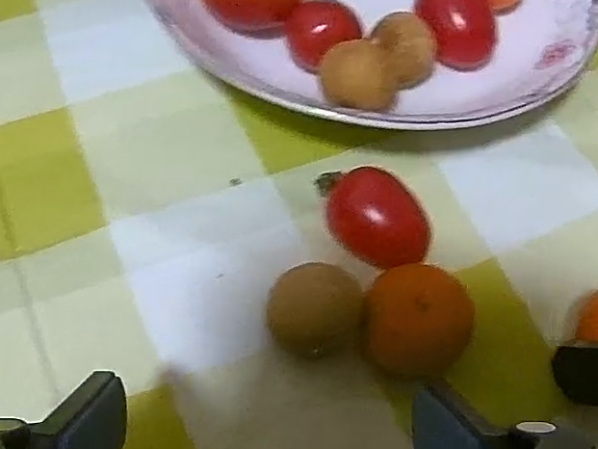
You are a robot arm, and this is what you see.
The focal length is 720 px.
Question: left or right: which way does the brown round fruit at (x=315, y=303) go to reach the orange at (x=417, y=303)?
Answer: right

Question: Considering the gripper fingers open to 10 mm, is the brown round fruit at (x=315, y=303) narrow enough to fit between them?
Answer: no

